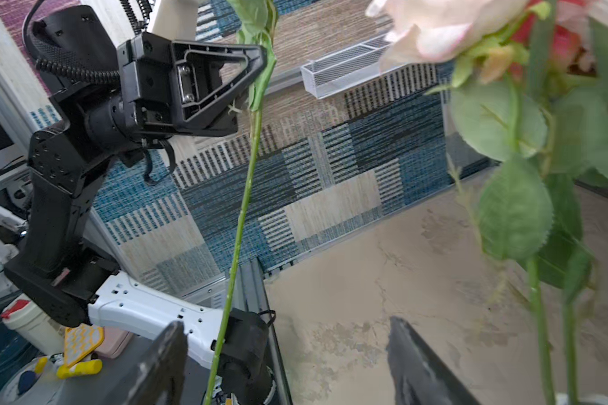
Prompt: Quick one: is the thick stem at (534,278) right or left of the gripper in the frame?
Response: right

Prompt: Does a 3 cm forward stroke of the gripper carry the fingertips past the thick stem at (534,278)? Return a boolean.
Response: false

